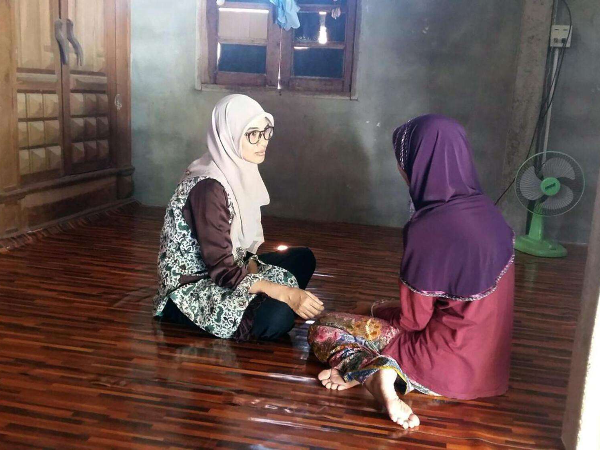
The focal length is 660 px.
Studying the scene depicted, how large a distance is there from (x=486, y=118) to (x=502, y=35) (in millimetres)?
624

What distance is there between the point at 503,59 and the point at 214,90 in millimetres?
2304

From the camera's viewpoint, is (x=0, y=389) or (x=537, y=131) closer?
(x=0, y=389)

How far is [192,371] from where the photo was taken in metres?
2.42

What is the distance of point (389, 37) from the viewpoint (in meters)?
5.11

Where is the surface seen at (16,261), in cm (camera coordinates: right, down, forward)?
(-161, 21, 385)

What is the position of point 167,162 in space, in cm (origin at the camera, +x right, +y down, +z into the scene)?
(-113, -53, 569)

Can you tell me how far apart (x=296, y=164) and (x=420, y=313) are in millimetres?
3450

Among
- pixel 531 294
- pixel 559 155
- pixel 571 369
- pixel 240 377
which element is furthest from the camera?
pixel 559 155

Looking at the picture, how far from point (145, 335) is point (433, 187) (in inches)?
54.5

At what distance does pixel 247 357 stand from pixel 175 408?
1.60 ft

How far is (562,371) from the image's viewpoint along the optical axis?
2.56m

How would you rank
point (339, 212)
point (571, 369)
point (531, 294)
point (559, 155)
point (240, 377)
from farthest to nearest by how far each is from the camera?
1. point (339, 212)
2. point (559, 155)
3. point (531, 294)
4. point (240, 377)
5. point (571, 369)

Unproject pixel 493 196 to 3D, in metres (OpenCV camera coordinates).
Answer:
(1.51, -0.22, 5.14)

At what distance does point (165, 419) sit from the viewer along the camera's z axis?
2.05m

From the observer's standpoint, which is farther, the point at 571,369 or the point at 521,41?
the point at 521,41

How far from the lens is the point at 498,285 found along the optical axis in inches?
82.5

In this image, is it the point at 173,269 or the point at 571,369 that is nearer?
the point at 571,369

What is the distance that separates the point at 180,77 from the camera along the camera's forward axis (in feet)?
18.1

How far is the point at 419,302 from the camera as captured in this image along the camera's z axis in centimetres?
210

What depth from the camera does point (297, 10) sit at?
5.13 meters

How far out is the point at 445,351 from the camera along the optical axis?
6.99 ft

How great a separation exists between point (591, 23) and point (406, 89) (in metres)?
1.42
